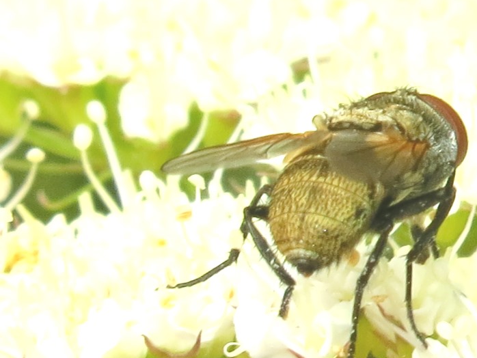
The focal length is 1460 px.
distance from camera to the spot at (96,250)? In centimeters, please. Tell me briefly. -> Roughly 5.5 cm from the viewpoint.
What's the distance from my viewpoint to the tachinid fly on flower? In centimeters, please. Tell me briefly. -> About 4.8 cm from the camera.
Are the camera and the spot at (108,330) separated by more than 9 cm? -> No.
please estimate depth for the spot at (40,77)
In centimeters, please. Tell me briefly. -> 6.6 cm from the camera.
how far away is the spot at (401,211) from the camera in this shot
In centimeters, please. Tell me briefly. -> Close to 5.1 cm.
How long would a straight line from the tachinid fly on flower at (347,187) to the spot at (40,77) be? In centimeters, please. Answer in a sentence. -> It comes to 2.3 cm.
